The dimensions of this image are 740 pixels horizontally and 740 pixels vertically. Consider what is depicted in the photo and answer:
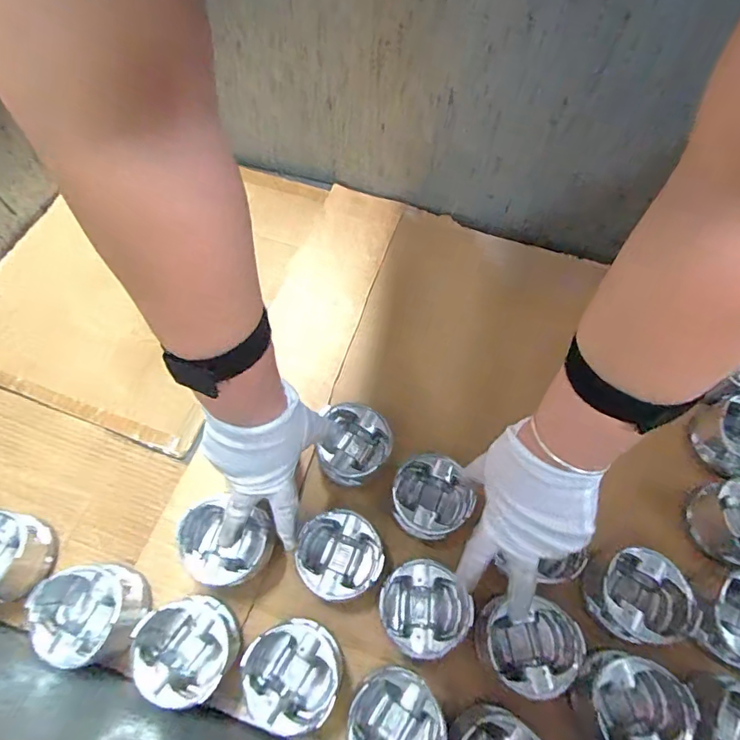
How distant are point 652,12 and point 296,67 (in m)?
0.406

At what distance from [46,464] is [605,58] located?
2.559 feet

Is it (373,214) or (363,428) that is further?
(373,214)

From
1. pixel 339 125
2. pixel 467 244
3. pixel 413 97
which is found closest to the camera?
pixel 413 97

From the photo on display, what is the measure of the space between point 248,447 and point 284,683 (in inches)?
9.80

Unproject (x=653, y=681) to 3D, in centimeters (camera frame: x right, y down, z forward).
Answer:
(26.9, 29.6, 44.7)

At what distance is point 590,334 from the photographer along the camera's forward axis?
288 millimetres

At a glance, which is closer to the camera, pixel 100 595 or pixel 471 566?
pixel 471 566

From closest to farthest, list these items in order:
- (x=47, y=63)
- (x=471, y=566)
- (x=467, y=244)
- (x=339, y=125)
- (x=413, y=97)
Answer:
1. (x=47, y=63)
2. (x=471, y=566)
3. (x=413, y=97)
4. (x=339, y=125)
5. (x=467, y=244)

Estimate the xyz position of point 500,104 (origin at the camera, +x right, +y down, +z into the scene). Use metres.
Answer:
(0.159, -0.322, 0.572)

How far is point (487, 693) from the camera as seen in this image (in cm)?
47.8

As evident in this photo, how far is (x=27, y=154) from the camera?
2.381 ft

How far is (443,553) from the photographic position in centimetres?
54.3

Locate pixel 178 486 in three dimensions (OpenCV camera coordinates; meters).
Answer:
(-0.220, 0.134, 0.543)

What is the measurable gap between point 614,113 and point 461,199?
23.1cm

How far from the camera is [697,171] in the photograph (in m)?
0.221

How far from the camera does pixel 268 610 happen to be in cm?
49.9

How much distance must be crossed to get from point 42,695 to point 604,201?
2.681 feet

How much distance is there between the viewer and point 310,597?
50.6cm

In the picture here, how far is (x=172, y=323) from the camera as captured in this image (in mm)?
292

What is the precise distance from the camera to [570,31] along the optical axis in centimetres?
48.4

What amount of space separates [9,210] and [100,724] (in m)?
0.705

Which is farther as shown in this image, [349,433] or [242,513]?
[349,433]
